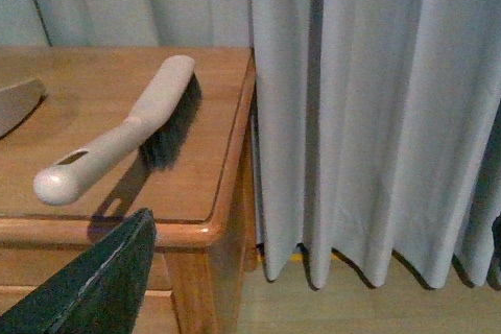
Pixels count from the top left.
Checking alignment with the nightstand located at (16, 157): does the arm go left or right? left
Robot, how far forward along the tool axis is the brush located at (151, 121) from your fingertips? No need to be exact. 0.26 m
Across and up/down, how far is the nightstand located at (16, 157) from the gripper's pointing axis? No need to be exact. left 0.28 m and down 0.16 m
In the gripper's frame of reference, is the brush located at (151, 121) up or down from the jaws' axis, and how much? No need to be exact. down 0.11 m
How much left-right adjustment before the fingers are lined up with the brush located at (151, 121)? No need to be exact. left 0.13 m
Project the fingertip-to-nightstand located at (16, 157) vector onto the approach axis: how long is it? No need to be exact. 0.27 m
